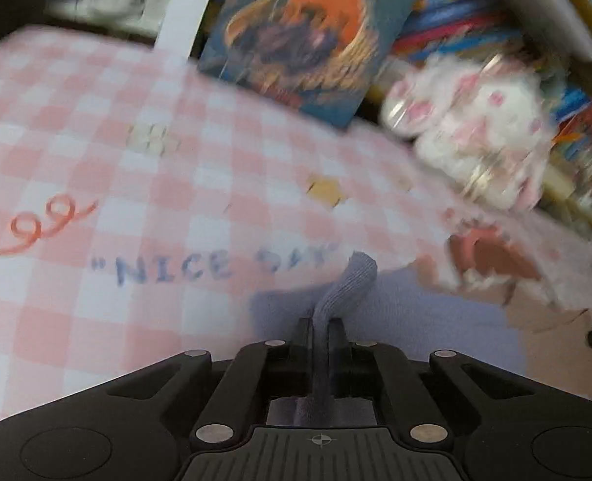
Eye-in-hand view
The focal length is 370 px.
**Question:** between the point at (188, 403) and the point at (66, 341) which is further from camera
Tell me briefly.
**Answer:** The point at (66, 341) is the more distant one.

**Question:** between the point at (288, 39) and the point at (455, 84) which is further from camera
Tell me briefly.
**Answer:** The point at (455, 84) is the more distant one.

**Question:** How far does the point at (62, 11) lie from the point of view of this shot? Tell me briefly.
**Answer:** I'd say 31.4 centimeters.

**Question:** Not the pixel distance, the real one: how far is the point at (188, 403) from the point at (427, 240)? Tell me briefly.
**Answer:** Best guess: 26.8 centimeters.

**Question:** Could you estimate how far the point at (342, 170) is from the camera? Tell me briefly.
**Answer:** 31.6 centimeters, roughly.

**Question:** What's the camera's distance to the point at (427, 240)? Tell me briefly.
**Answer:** About 30.3 centimeters from the camera.

